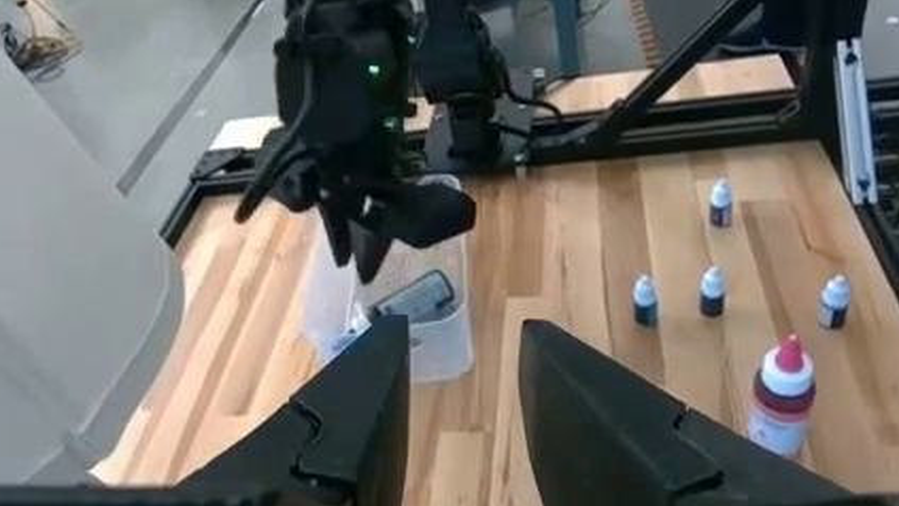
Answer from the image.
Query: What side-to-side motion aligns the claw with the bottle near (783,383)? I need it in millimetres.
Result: Right: 219mm.
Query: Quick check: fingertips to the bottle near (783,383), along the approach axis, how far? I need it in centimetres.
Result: About 27.3cm.
